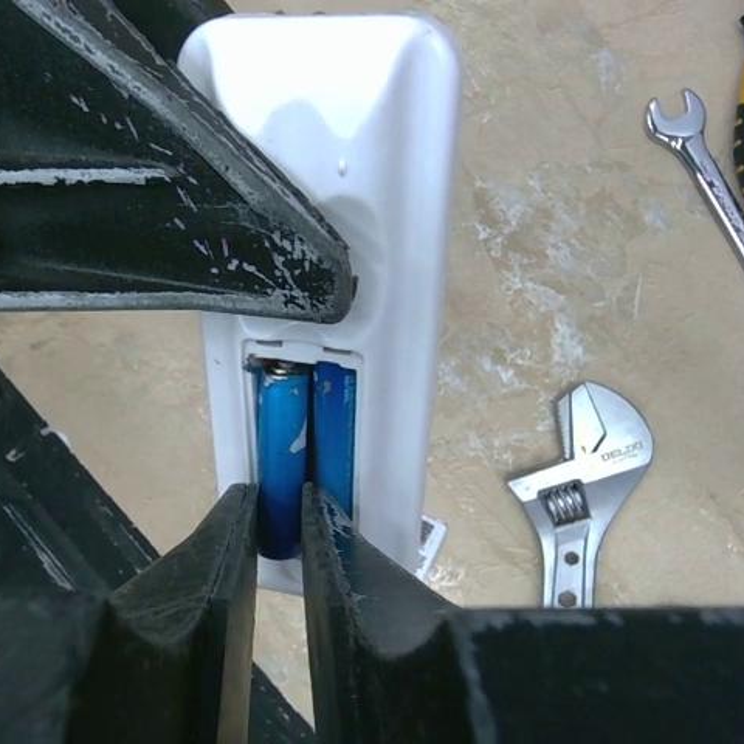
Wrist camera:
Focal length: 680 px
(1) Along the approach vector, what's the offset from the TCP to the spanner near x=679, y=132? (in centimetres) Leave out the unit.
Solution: 20.9
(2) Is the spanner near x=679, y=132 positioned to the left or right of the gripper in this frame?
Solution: right
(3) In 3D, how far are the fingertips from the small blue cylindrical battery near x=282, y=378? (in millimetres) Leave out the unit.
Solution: 30
